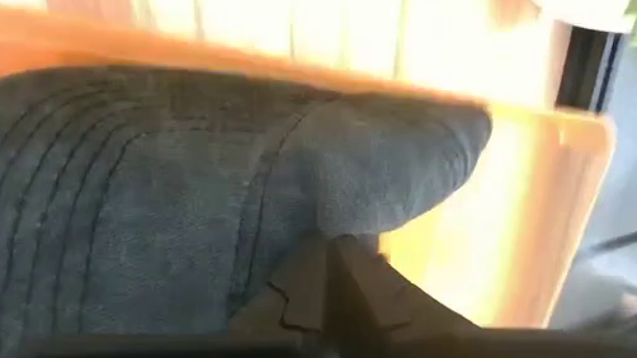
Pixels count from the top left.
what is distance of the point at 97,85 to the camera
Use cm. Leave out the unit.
10.4
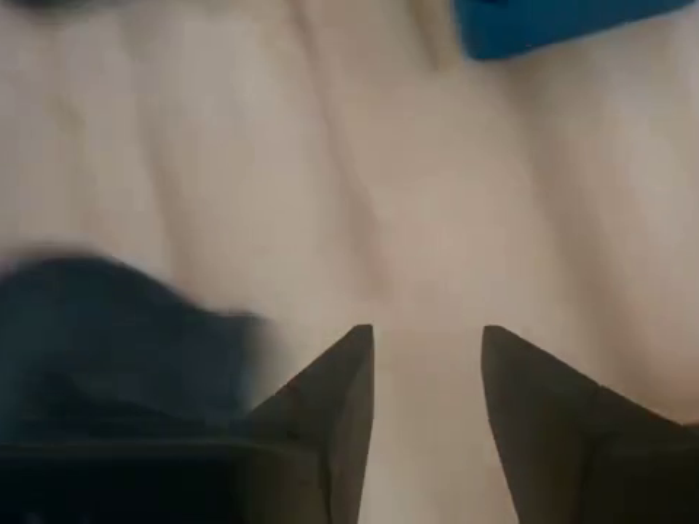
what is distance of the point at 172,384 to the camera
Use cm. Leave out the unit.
29.9
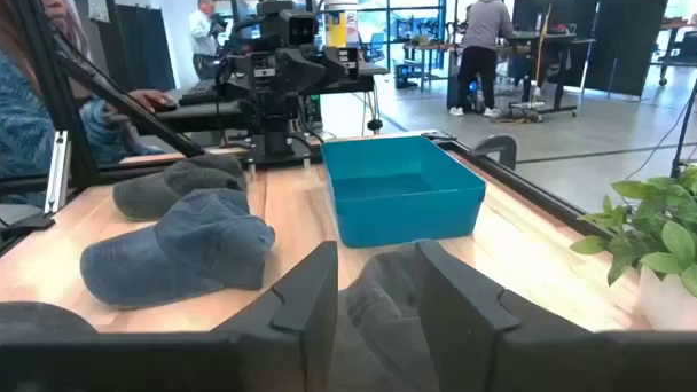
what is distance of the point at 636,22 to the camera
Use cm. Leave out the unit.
362.2
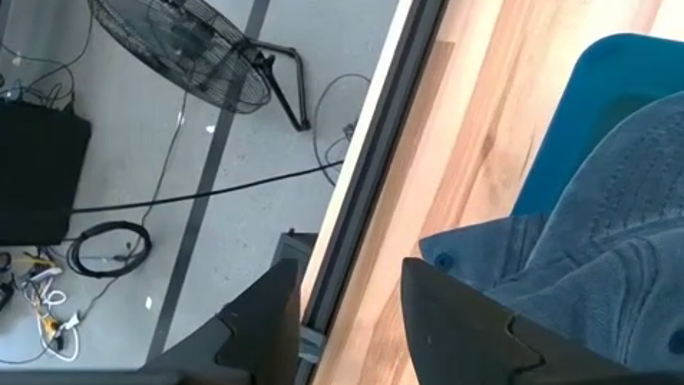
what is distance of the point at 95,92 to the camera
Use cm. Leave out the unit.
200.6
